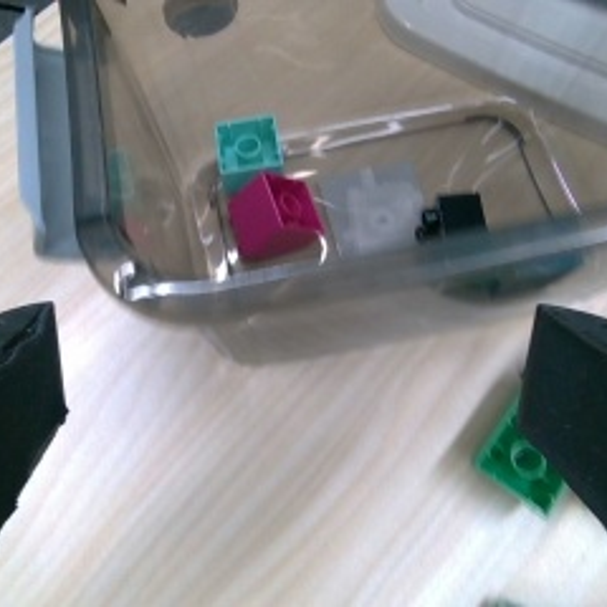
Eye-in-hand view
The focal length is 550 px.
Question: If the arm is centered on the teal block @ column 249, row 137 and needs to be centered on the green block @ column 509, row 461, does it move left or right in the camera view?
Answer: right

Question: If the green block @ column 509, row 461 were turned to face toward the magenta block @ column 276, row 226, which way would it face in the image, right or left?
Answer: left

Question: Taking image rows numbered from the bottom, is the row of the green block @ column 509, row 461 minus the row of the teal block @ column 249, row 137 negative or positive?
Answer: negative

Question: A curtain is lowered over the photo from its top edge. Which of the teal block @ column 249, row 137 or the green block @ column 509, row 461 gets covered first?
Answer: the teal block

